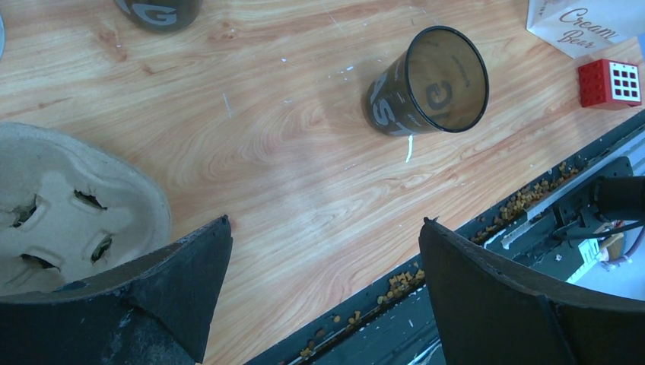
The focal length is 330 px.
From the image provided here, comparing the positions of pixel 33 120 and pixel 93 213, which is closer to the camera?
pixel 93 213

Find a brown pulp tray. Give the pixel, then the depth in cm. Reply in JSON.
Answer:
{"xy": [68, 205], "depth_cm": 20.5}

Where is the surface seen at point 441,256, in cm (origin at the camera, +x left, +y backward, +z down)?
(-4.2, -12.0, 2.6)

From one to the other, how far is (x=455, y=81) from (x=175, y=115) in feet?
0.830

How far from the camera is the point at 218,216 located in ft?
0.919

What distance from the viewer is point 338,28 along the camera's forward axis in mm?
336

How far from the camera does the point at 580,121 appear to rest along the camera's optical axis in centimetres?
49.4

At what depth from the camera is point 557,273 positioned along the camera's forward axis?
0.444m

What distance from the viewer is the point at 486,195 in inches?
15.96

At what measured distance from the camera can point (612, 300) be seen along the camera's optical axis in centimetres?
6.3

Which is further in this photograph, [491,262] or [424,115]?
[424,115]

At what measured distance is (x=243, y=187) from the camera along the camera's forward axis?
29.0cm

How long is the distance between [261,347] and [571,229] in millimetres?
440

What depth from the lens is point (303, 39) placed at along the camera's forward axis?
319 mm

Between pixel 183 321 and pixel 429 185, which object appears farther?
pixel 429 185

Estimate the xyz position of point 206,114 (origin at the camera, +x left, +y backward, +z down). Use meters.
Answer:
(0.104, -0.280, -0.061)

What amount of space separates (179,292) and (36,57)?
0.826 feet

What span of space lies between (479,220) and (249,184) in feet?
0.982
